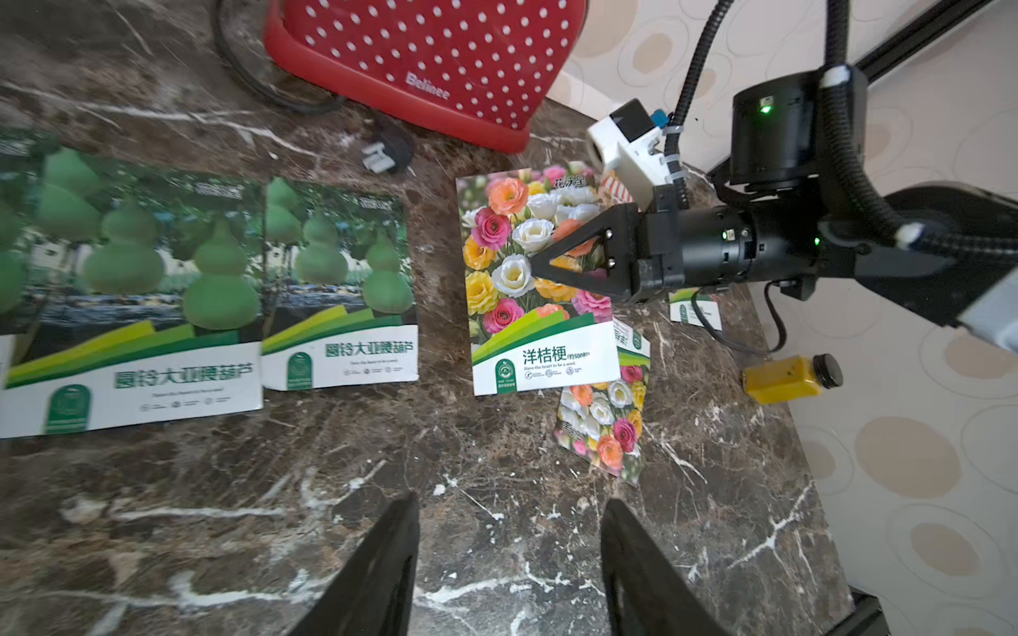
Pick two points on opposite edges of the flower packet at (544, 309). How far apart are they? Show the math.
Real size ≈ 17.0 cm
Edge pixels: (532, 169), (551, 387)
Size in pixels = √((551 - 532)² + (387 - 169)²) = 219 px
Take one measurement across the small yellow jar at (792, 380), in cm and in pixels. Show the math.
Real size ≈ 5.3 cm
Edge pixels: (789, 358), (796, 398)
Size in pixels = √((796 - 789)² + (398 - 358)²) = 41 px
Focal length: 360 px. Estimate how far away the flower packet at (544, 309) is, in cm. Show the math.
Depth = focal length · real size / size in pixels = 360 · 17.0 / 219 = 27.9 cm
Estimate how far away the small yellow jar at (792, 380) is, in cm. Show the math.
Depth = focal length · real size / size in pixels = 360 · 5.3 / 41 = 46.5 cm
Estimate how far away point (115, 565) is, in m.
0.192
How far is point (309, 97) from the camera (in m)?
0.343
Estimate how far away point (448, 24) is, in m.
0.304
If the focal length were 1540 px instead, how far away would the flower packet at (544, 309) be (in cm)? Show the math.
Depth = focal length · real size / size in pixels = 1540 · 17.0 / 219 = 119.5 cm
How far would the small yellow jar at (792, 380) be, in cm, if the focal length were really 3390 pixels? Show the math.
Depth = focal length · real size / size in pixels = 3390 · 5.3 / 41 = 438.2 cm
